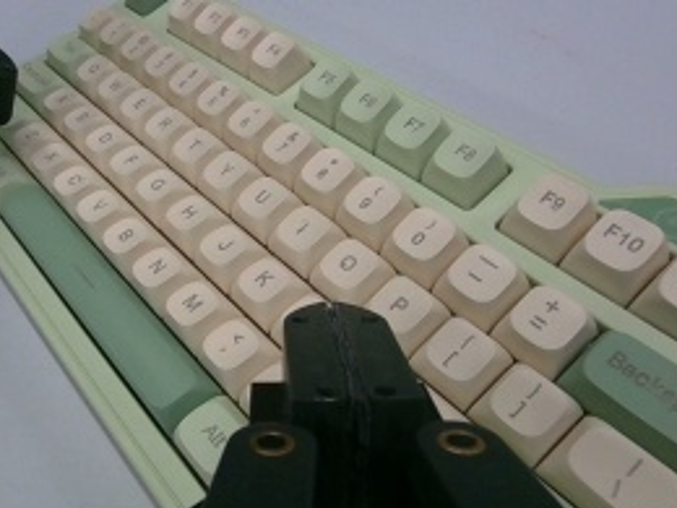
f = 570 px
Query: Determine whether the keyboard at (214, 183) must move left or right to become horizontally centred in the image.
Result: right
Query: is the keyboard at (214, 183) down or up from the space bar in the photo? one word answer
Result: up
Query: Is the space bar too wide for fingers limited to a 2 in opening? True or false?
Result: false
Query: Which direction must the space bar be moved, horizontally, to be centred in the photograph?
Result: right
